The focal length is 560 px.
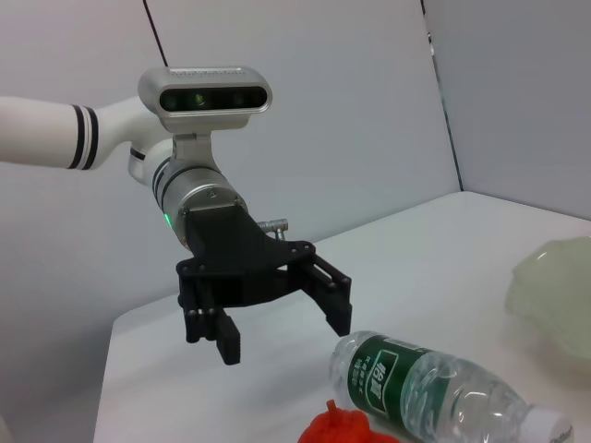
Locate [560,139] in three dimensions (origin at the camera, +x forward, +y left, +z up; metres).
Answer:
(0.673, -0.308, 0.099)

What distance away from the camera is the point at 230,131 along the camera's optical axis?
0.815 metres

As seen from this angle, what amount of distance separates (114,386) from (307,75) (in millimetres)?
500

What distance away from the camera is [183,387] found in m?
0.561

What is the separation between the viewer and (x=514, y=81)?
0.715 m

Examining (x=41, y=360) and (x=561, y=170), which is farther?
(x=41, y=360)

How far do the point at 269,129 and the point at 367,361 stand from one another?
505 mm

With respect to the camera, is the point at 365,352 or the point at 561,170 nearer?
the point at 365,352

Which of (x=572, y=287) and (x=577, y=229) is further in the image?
(x=577, y=229)

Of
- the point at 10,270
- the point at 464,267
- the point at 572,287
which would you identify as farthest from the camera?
the point at 10,270

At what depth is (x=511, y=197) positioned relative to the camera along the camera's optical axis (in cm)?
81.3

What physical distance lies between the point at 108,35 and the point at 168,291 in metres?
0.368

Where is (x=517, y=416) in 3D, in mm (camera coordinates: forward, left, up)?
(330, -126, -113)

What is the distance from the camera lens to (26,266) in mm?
777

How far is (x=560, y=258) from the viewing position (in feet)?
1.593

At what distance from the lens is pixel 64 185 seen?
2.522ft

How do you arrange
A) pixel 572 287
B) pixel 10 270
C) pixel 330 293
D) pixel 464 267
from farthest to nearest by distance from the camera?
pixel 10 270 > pixel 464 267 > pixel 572 287 > pixel 330 293

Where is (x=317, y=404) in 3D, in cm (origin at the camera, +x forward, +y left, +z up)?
(46.7, -1.3, -15.2)

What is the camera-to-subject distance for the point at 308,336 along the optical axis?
589 millimetres

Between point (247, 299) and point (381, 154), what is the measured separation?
59.0 cm

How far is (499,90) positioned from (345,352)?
49.0 cm

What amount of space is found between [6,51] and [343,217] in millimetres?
522

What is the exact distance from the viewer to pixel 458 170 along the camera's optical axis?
0.929 metres
